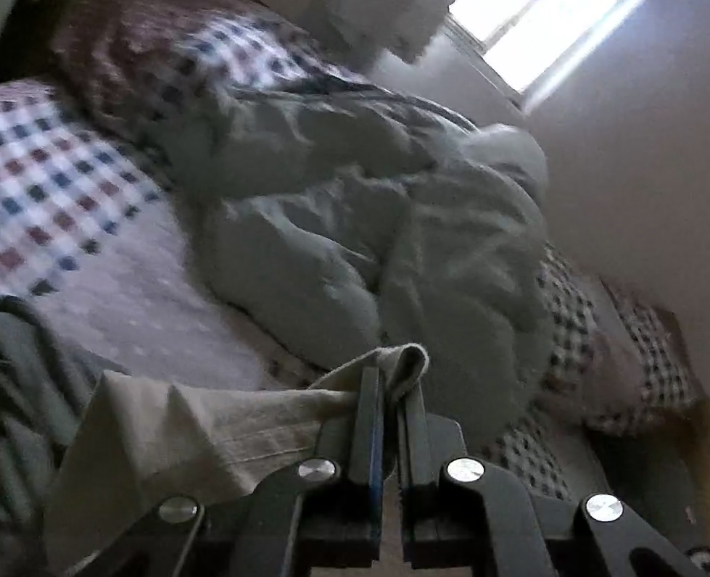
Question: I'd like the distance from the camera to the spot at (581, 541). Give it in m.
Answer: 0.061 meters.

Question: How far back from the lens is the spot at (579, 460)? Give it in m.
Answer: 0.990 meters.

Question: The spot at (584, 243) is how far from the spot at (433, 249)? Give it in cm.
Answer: 96.8 centimeters.

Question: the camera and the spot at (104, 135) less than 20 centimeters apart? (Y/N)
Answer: N.

